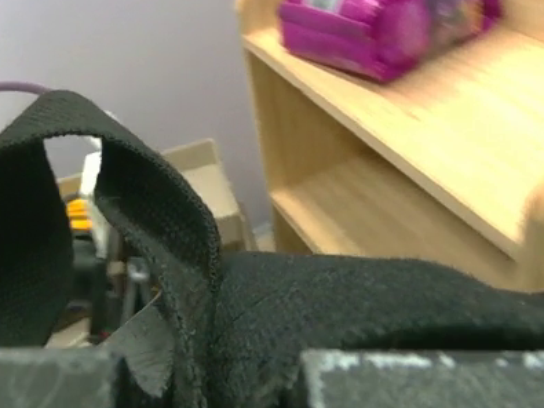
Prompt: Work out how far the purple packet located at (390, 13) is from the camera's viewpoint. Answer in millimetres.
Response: 474 millimetres from the camera.

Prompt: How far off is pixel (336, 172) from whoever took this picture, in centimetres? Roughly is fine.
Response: It's 77 centimetres away.

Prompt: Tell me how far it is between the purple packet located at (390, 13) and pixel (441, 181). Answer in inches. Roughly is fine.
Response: About 6 inches.

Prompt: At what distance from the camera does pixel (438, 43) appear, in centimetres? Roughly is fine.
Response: 52 centimetres.

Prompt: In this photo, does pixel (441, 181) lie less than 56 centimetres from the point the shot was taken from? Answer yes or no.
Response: yes

